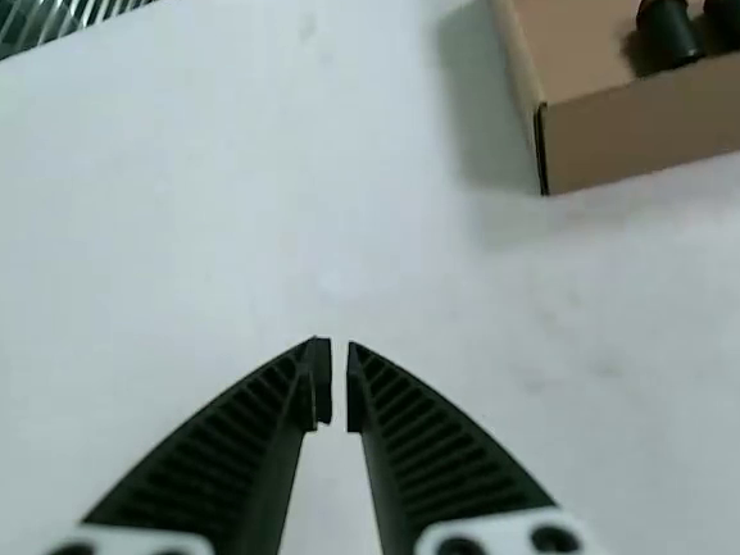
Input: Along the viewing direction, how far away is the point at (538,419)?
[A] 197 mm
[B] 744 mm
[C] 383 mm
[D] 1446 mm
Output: A
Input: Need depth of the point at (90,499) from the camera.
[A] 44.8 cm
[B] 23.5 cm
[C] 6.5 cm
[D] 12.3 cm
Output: B
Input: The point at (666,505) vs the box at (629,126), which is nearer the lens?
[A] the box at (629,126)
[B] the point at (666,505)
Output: B
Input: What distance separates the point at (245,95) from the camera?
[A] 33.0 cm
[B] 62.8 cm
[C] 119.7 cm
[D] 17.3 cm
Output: A
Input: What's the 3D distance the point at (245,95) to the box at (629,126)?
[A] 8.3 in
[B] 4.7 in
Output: A
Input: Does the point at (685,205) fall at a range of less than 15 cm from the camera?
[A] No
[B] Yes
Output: A
